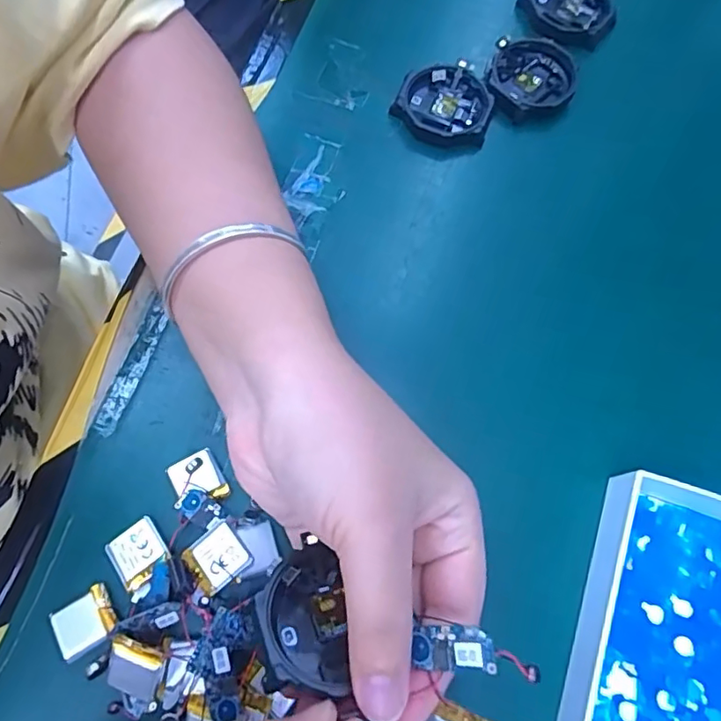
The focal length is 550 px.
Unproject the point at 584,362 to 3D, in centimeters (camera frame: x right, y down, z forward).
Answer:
(27.1, 0.2, 69.1)

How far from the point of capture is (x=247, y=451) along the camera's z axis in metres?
0.196

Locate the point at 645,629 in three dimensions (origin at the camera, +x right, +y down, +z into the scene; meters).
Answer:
(0.118, 0.111, 0.238)

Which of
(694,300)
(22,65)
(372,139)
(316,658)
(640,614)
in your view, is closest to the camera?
(316,658)

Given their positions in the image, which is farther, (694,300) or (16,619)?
(694,300)

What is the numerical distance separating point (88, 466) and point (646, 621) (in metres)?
0.250

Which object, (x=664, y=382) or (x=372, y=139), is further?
(x=664, y=382)

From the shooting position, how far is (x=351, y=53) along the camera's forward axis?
0.326 meters

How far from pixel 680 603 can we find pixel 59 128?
0.340 m

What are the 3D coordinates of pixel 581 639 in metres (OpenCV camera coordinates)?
(0.091, 0.116, 0.238)

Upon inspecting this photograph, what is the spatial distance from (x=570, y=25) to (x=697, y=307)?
377mm

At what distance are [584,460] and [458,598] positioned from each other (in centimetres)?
59.2

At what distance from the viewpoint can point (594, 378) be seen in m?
0.691

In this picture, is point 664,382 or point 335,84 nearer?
point 335,84

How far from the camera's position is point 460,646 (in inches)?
6.57

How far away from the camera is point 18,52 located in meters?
0.203

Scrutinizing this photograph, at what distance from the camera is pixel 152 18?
0.231m

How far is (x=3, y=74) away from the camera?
20.9cm

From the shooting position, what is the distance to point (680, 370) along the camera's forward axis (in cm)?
64.5

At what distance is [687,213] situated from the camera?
0.541 m

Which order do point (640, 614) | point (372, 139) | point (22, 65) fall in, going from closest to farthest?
1. point (22, 65)
2. point (640, 614)
3. point (372, 139)

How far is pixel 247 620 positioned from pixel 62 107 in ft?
0.747

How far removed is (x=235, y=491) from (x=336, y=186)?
0.167 metres
